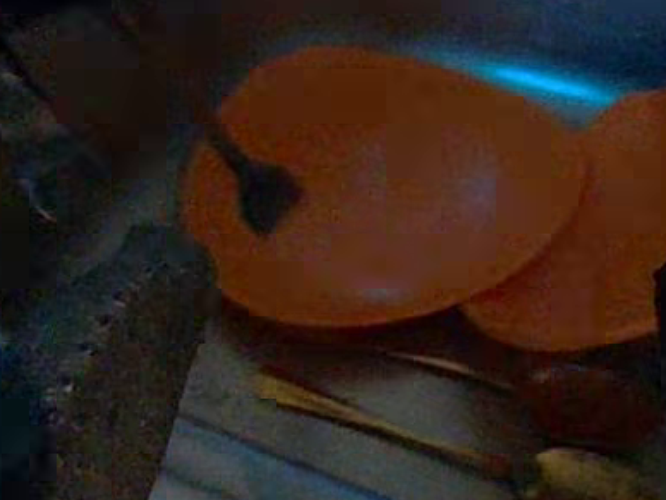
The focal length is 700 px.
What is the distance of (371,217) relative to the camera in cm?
37.1

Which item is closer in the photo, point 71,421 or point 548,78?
point 71,421

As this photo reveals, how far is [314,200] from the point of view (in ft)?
1.248

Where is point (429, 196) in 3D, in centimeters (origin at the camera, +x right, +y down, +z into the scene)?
(5.2, -3.0, 37.6)

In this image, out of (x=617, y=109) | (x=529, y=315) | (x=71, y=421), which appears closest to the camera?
(x=71, y=421)

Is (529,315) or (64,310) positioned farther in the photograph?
(529,315)

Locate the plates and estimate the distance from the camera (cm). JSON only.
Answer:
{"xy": [387, 188], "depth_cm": 38.1}

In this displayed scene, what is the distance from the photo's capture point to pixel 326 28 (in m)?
0.443

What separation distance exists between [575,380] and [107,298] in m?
0.265

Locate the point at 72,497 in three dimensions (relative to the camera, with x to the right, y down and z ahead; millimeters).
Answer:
(-24, 23, 68)

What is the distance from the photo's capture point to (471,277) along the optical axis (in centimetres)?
34.3

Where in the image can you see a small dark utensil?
(249, 191)

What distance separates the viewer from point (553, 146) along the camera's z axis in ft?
1.257

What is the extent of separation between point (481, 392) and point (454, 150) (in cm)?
14.0

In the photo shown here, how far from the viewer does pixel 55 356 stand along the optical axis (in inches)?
2.74

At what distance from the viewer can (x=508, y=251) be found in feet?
1.147

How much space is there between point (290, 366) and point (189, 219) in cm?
9.7

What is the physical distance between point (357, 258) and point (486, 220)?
7.2 cm

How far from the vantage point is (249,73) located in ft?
1.443
